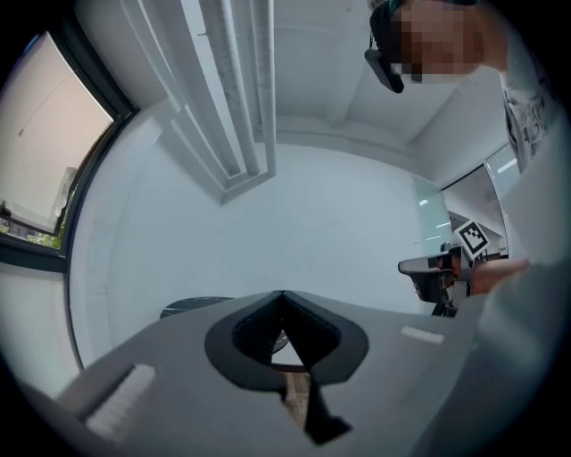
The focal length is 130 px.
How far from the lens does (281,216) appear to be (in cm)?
130.9

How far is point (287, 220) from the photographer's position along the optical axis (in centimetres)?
130.0

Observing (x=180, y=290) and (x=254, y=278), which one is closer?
(x=180, y=290)

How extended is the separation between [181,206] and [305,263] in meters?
1.079

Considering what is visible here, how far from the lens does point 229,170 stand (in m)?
1.399

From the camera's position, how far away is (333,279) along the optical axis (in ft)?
3.762

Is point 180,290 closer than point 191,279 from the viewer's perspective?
Yes

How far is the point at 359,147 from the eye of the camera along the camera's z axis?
1848 mm

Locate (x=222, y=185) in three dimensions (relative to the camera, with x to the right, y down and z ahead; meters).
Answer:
(-0.655, -0.424, 1.312)

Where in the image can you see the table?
[193,307]

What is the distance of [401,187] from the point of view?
1454 mm

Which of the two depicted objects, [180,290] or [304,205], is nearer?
[180,290]

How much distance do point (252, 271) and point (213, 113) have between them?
1.320 metres

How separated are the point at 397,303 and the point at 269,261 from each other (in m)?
1.419

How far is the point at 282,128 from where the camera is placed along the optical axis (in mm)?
1853

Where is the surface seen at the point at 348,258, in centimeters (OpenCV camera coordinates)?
(60.8, 31.7, 120.0)

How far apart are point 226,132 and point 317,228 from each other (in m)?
1.176

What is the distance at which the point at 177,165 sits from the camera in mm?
653
